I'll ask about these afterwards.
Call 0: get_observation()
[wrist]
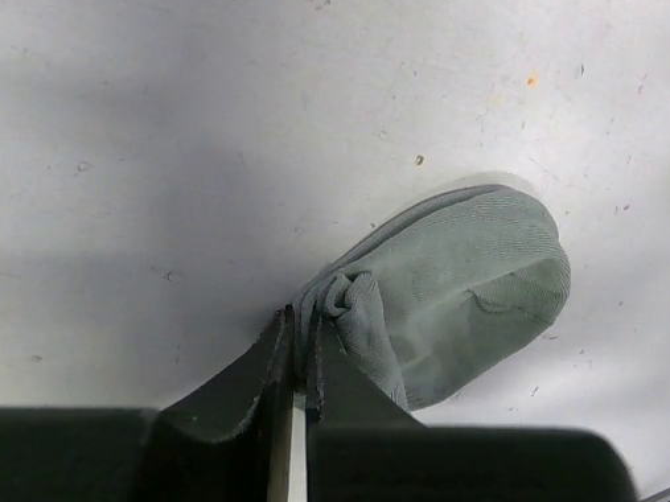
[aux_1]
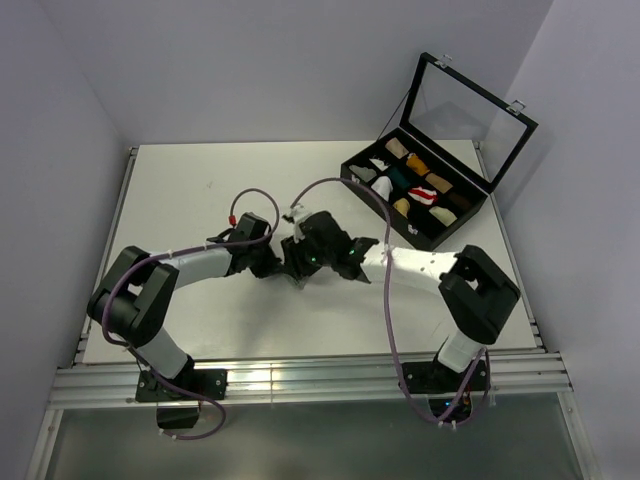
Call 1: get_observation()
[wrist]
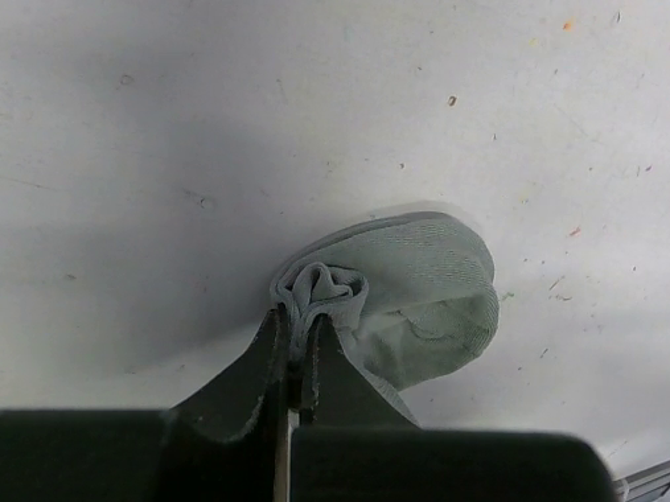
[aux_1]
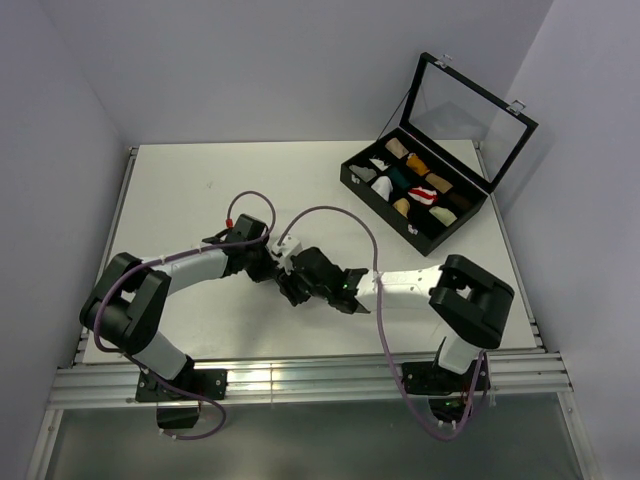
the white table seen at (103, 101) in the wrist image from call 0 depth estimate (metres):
0.100
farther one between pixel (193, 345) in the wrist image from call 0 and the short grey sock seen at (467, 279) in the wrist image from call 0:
short grey sock seen at (467, 279) in the wrist image from call 0
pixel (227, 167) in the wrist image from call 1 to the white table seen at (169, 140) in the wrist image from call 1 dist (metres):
0.016
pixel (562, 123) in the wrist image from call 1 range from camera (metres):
0.177
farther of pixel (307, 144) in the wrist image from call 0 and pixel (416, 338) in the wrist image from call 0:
pixel (416, 338) in the wrist image from call 0
